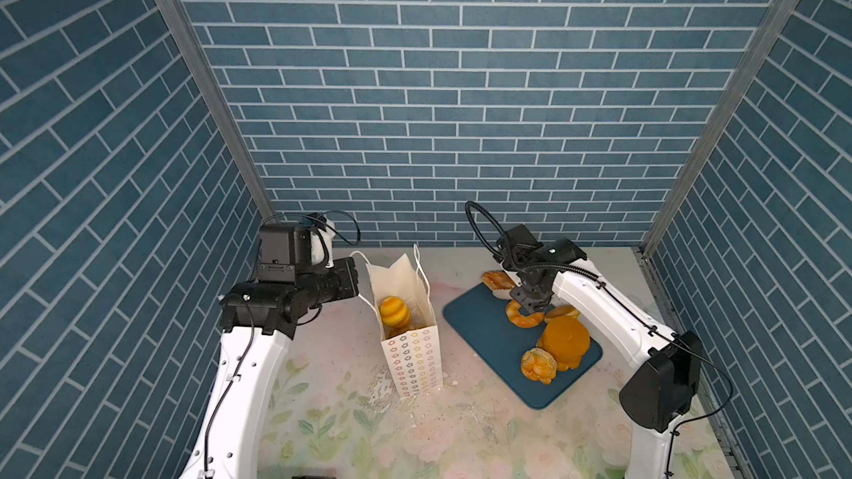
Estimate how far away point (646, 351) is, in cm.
50.0
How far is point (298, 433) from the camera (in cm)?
86.7
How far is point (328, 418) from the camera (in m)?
0.892
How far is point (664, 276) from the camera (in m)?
1.207
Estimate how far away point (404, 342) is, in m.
0.735
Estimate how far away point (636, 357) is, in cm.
52.1
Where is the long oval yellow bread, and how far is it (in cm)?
(395, 316), 89.9 cm
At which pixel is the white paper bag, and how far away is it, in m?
(409, 333), 0.726 m
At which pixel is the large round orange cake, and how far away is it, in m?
(567, 338), 0.923 m
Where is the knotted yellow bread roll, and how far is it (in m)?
(538, 364), 0.893 m
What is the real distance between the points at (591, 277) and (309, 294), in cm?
41.5
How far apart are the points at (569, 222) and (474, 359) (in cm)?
54.8
